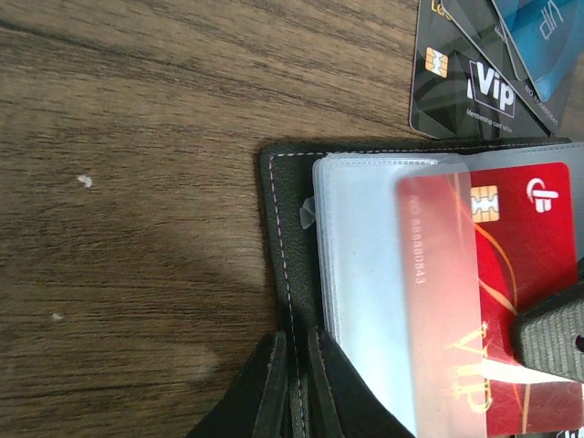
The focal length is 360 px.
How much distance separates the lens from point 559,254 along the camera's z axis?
109 millimetres

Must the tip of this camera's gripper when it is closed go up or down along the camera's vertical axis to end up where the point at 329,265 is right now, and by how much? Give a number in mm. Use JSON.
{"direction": "up", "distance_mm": 23}

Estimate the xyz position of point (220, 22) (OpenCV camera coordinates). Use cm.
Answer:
(-2.0, -5.2, 9.2)

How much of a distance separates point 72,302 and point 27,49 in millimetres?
54

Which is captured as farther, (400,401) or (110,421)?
(400,401)

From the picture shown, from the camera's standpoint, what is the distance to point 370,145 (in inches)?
4.49

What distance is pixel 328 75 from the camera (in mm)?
108

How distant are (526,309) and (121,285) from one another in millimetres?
117

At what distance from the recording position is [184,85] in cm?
8.8

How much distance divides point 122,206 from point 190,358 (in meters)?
0.040

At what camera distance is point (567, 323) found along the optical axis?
4.03 inches

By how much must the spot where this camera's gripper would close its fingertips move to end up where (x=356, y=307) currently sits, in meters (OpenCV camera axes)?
(0.016, -0.011, 0.005)

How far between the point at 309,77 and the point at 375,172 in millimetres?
34

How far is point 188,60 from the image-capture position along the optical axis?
0.290 feet

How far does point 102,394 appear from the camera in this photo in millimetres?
79

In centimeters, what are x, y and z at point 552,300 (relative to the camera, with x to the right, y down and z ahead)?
(7.8, 2.4, 10.8)

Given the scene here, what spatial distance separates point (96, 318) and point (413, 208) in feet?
0.285

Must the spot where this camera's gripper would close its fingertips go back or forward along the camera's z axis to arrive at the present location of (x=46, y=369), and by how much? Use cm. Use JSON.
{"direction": "back", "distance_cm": 2.1}

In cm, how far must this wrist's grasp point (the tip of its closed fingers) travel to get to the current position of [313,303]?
1.4

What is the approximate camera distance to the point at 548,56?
0.518 feet

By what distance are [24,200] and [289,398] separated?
79mm

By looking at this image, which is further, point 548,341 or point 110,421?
point 548,341

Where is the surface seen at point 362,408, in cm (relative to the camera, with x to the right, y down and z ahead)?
(1.1, 3.0, 5.6)

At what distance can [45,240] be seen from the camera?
7.4 centimetres
